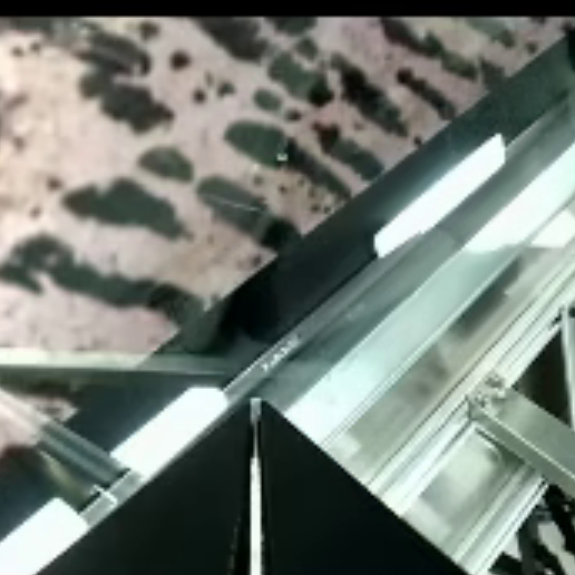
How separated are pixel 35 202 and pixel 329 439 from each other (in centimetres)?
22.3

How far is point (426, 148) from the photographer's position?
1.549 ft

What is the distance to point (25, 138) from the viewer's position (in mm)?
287

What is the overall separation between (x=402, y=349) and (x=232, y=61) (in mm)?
207

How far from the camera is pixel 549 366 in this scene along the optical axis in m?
0.604

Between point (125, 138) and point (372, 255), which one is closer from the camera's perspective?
point (125, 138)

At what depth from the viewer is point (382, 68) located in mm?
427

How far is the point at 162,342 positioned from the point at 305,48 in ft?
0.503

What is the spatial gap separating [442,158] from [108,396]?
25.4cm

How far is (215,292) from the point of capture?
37.7 cm

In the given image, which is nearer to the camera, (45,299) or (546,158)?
(45,299)

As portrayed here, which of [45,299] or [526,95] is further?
[526,95]

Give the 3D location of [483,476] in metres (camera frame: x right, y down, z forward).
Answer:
(0.141, 0.136, 0.581)

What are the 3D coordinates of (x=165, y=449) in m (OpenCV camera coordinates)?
(-0.057, 0.077, 0.375)

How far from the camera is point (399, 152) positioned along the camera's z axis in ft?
1.490

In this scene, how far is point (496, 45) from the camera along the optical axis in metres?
0.497

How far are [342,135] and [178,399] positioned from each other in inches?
6.24

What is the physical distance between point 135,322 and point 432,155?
22.1cm

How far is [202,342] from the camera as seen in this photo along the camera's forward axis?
379mm

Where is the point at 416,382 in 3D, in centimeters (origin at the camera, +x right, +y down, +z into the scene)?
(8.0, 6.0, 50.3)

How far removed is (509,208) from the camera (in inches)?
21.26
